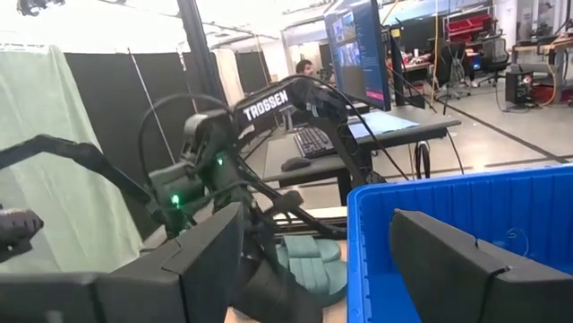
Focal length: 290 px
> Which is farther away in this picture, the spot at pixel <103, 24> or the spot at pixel <34, 270>?
spot at pixel <103, 24>
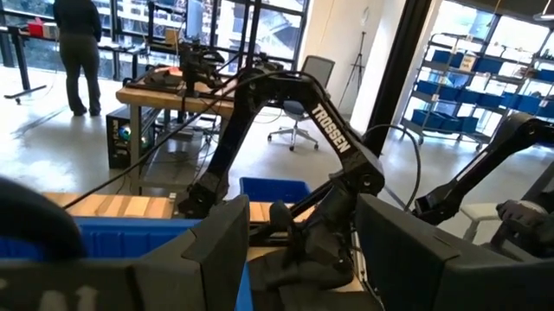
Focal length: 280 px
> Which is farther away in this picture, the spot at pixel <367, 15> or the spot at pixel <27, 121>?
spot at pixel <367, 15>
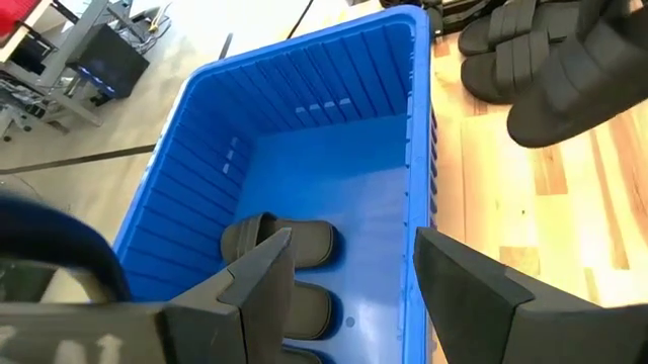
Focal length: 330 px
> Which is farther away in this picture, the spot at pixel <152, 79> or the spot at pixel <475, 261>?
spot at pixel <152, 79>
